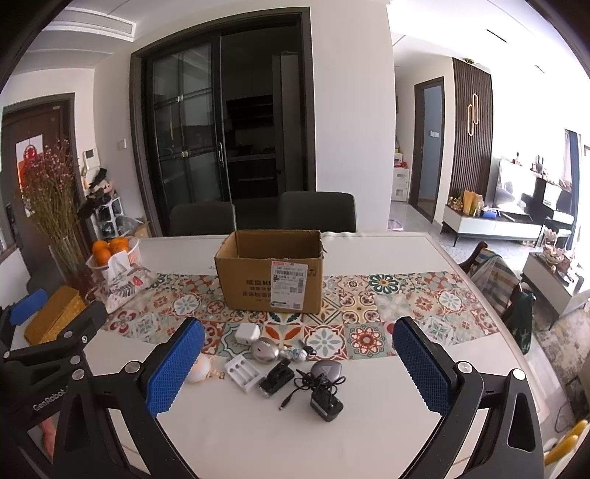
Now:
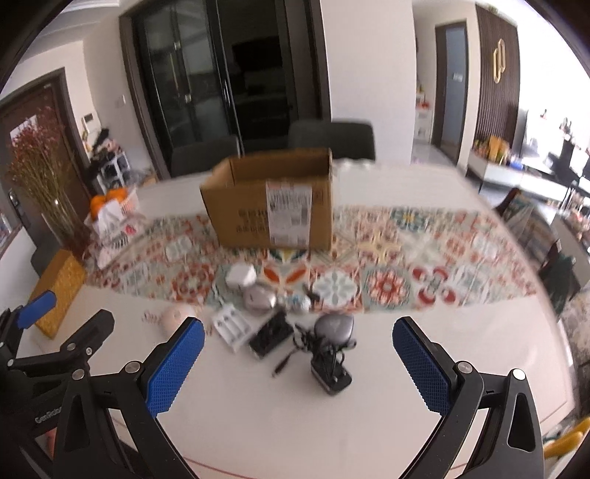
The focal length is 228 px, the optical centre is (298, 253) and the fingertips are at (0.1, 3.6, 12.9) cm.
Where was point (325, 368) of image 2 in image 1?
[323, 397]
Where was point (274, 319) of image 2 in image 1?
[279, 366]
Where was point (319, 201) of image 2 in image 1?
[312, 274]
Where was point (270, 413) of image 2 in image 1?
[278, 436]
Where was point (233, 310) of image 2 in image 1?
[243, 359]
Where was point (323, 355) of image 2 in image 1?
[321, 388]
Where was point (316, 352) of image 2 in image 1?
[316, 386]
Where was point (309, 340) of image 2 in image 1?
[308, 379]
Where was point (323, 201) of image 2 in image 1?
[316, 274]
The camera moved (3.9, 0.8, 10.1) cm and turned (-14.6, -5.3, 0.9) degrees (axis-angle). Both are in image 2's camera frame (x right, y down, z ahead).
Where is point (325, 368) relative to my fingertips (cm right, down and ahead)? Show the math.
Match in image 1: (323, 397)
Lens distortion: too large to triangulate
Estimated depth ≈ 23.7 cm
Right of the camera ≈ 3.2 cm
Down from the camera ≈ 13.2 cm
From the fingertips = (right, down, depth) - fingertips = (3.2, 13.2, 23.7) - (0.1, 3.6, 12.9) = (3.1, 9.6, 10.8) cm
Between the fingers? no
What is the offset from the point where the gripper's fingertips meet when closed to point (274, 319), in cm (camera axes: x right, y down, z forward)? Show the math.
Match in image 1: (279, 366)
Lens distortion: small
Without the rotation = (279, 366) rotated by (14.6, 5.3, -0.9) degrees = (302, 300)
Shift in x = 302 - 274 = 28 px
Pixels from centre = 302 - 298 = 4 px
Depth = (focal length * move right - pixels from centre * move ahead) / shift = (228 * 3.9 - 4 * 10.1) / 28 = (889.2 - 40.4) / 28 = 848.8 / 28 = 30.3 cm
Right of the camera ≈ -3.2 cm
Down from the camera ≈ 9.0 cm
From the fingertips = (right, down, depth) - fingertips = (-3.2, 9.0, 30.3) - (0.1, 3.6, 12.9) = (-3.3, 5.4, 17.4) cm
Between the fingers? no
